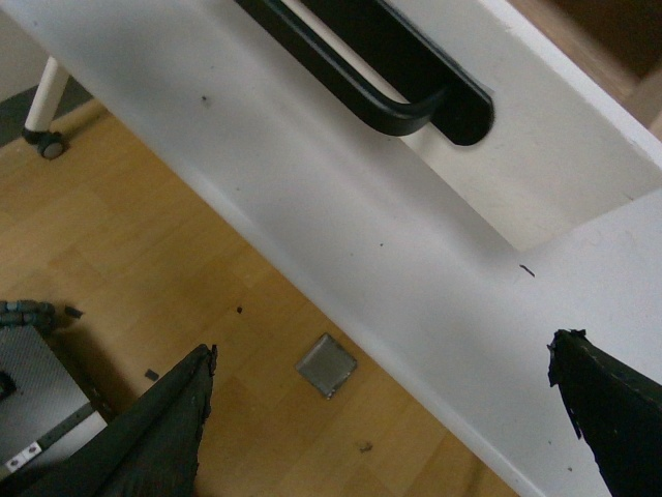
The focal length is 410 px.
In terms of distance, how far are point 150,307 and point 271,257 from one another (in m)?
0.847

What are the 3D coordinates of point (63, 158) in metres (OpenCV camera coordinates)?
(-0.721, -0.255, 1.099)

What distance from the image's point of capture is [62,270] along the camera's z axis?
1.007 meters

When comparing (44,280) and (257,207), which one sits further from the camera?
(44,280)

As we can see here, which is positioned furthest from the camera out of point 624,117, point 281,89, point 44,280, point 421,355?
point 44,280

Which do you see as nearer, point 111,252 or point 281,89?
point 281,89

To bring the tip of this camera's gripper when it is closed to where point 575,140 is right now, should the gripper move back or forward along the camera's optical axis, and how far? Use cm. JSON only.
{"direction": "forward", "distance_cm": 4.2}

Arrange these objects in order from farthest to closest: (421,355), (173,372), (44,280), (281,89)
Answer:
1. (44,280)
2. (281,89)
3. (421,355)
4. (173,372)

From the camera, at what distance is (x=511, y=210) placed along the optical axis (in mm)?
186

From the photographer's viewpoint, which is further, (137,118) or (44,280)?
(44,280)

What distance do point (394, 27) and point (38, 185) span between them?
1.200m

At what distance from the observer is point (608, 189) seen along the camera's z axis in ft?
0.479

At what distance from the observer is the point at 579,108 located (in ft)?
0.440

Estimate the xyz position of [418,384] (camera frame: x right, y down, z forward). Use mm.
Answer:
(62, 93, 293)

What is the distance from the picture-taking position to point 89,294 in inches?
39.53

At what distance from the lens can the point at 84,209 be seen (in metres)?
1.070

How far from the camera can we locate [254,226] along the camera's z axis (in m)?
0.302

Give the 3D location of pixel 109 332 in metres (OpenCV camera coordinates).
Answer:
(-0.535, 0.191, 0.986)

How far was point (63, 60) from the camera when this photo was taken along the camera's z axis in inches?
12.34

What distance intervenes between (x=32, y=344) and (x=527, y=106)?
93.0 centimetres

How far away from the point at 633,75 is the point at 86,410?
91.7cm

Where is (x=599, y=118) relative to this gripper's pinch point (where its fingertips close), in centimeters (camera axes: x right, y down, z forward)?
(7.9, -6.6, 3.2)

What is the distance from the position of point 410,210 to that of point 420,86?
0.175 metres

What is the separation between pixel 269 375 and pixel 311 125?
82.1 centimetres

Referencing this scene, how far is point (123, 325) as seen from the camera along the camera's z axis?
3.279 feet

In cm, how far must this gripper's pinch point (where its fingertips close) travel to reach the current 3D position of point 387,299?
21.0

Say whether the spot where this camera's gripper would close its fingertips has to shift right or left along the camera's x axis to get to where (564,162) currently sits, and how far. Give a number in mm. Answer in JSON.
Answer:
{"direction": "right", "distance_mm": 78}
